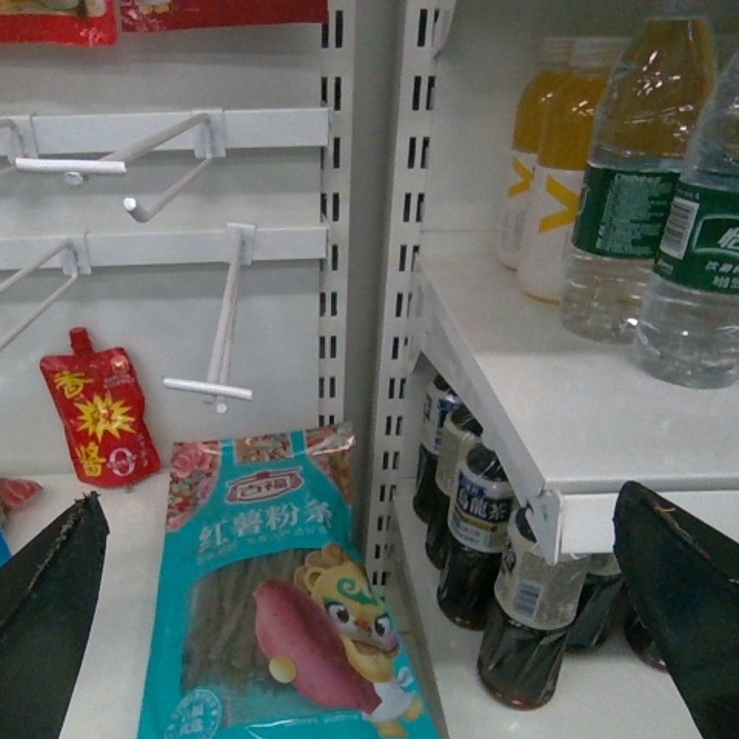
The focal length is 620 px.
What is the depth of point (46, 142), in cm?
49.5
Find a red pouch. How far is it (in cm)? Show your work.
Position in the image: (93, 385)
Edges: (63, 420), (141, 393)
Apparent size = √((141 - 63)² + (420 - 393)²) = 83 px
True size ≈ 8.5 cm
Distance from the camera = focal length · true size / apparent size = 620 · 8.5 / 83 = 63.5 cm
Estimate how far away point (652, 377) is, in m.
0.387
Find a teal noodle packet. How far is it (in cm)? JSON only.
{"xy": [277, 645], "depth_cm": 44.3}
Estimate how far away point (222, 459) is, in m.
0.668
